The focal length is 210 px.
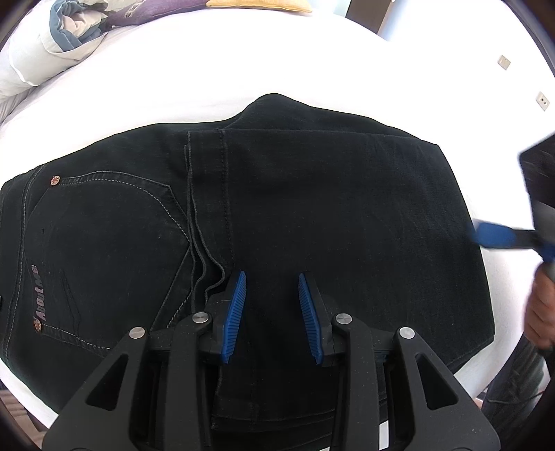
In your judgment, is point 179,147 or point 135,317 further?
point 179,147

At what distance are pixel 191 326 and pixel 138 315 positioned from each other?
0.09 m

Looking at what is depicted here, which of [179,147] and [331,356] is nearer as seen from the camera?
[331,356]

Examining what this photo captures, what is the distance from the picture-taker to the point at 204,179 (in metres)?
0.16

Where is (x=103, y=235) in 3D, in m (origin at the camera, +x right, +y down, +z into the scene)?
(-0.148, 0.006, 0.142)

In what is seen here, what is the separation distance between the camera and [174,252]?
0.15m

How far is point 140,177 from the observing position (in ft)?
0.55

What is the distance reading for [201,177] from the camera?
0.16 metres

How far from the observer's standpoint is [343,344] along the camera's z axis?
6.6 centimetres

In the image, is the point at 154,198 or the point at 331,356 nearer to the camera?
the point at 331,356

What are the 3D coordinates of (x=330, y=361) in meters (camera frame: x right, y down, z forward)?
(0.020, 0.047, 0.063)

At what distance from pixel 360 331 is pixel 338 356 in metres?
0.01

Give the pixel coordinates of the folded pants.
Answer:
(312,215)

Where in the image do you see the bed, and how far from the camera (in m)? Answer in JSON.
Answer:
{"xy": [173, 87], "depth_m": 0.260}

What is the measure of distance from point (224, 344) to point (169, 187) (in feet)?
0.48

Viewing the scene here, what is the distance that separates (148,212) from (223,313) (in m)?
0.12

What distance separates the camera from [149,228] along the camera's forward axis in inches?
5.96

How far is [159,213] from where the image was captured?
0.521ft

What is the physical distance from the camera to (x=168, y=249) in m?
0.15
